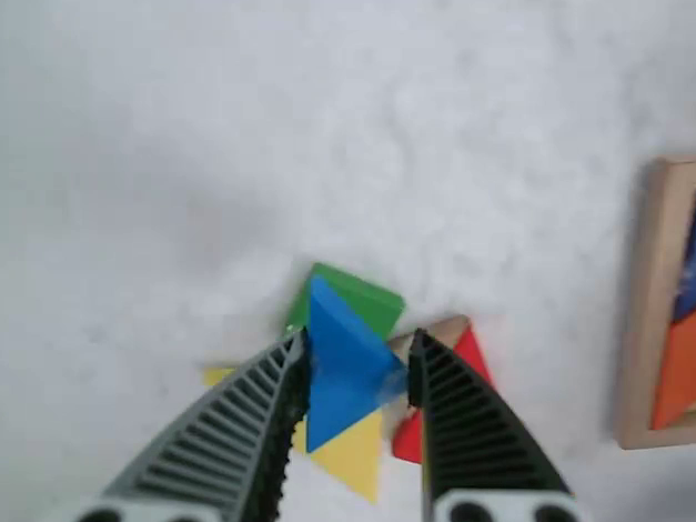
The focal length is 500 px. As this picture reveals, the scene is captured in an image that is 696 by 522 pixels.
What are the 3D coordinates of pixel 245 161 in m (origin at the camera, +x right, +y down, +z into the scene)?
(-0.033, -0.032, 0.163)

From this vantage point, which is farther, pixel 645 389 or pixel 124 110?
pixel 645 389

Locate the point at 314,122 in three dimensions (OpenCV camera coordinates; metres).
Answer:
(-0.010, -0.043, 0.158)

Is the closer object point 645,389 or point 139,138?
point 139,138

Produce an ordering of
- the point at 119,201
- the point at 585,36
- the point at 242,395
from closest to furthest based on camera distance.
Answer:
1. the point at 242,395
2. the point at 585,36
3. the point at 119,201

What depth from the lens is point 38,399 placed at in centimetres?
20.7

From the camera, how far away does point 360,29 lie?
0.480 ft

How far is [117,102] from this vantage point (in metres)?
0.156

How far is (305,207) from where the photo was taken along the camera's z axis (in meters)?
0.170

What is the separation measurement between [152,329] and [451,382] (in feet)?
0.421

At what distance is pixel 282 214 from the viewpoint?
171mm

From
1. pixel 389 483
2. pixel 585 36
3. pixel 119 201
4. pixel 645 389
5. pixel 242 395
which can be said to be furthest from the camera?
pixel 389 483

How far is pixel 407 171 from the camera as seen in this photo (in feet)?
0.540

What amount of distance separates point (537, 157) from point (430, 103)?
0.040 meters

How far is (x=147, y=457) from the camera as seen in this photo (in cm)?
8.5

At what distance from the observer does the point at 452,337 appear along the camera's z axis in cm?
18.4

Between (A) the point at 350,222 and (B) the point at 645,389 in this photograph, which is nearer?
(A) the point at 350,222

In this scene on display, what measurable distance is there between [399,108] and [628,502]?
20.7 centimetres

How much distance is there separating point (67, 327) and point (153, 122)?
0.089 m

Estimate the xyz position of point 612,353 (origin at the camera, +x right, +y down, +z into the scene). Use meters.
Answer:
(0.102, 0.036, 0.195)

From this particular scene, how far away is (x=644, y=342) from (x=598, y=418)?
0.138ft

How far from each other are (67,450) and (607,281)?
232mm

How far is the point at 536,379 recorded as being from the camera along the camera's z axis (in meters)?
0.201
